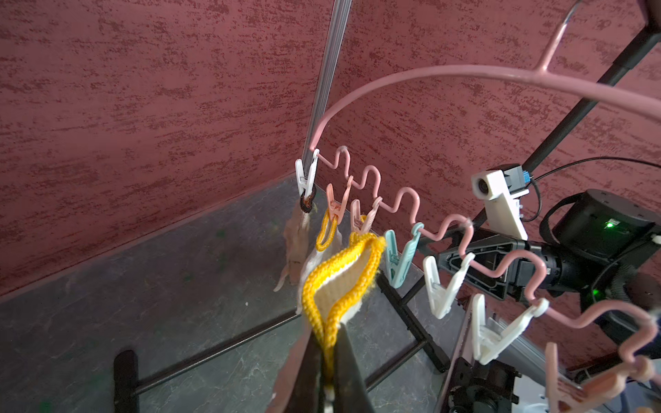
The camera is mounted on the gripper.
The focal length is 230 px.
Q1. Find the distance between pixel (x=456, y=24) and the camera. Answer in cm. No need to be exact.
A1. 52

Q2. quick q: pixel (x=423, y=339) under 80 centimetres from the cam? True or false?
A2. True

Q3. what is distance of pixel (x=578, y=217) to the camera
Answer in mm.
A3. 267

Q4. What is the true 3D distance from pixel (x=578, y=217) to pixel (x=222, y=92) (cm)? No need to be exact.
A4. 65

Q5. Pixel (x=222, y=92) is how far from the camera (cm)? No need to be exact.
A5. 53

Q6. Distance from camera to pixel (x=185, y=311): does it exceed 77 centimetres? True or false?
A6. False

